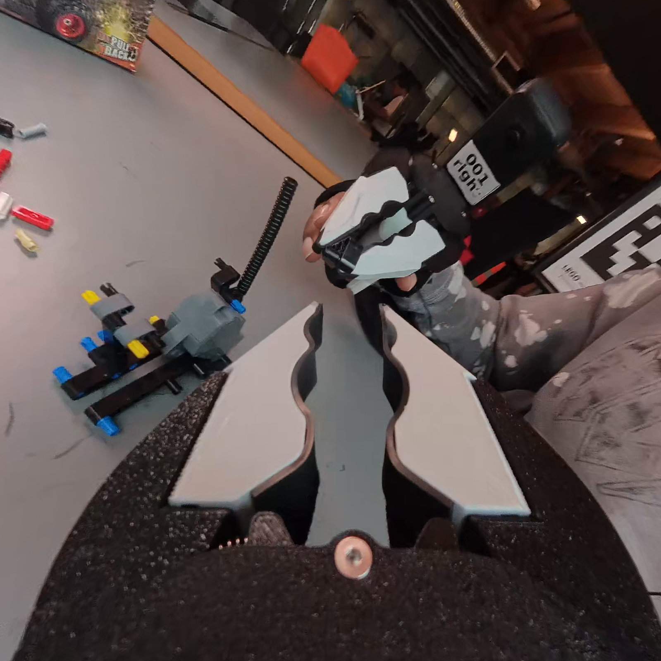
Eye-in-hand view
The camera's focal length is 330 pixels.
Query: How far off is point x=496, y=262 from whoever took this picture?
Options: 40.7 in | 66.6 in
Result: 40.7 in
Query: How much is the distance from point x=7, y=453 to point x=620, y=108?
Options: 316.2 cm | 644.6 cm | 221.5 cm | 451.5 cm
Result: 644.6 cm
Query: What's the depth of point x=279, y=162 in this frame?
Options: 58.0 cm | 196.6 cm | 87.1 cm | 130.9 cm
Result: 58.0 cm
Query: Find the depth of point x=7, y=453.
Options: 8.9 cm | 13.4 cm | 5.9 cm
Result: 13.4 cm
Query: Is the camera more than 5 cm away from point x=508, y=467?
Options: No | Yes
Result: Yes
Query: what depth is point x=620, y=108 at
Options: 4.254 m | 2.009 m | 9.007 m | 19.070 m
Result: 4.254 m
